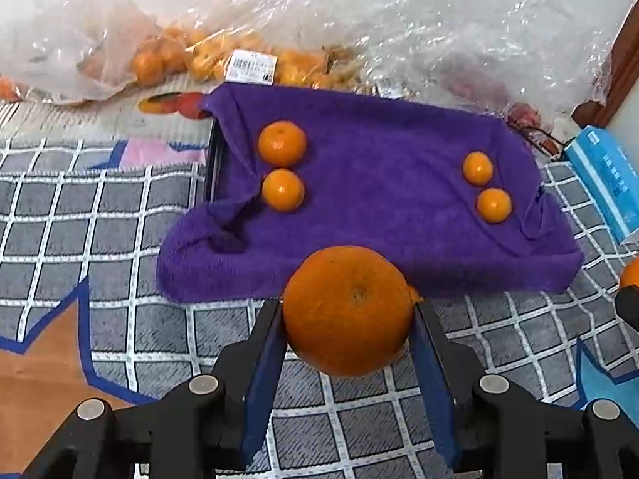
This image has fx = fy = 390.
If a cord tied at the lens exactly reached the blue tissue pack at 627,204, would it be too short for the large orange at 348,305?
[A] yes [B] no
Answer: [B]
If this photo were printed on clear film and viewed from the back, would the large orange at 348,305 be on the left or right of the blue tissue pack at 627,204?
[A] left [B] right
Answer: [B]
To list the blue tissue pack at 627,204 after the large orange at 348,305 when naming things across the image from one edge to the other, which edge, right or left, do you begin at?
[A] left [B] right
Answer: [A]
If your eyes travel up the frame, which of the large orange at 348,305 or the blue tissue pack at 627,204 is the final one they meet?
[A] the blue tissue pack [B] the large orange
Answer: [A]
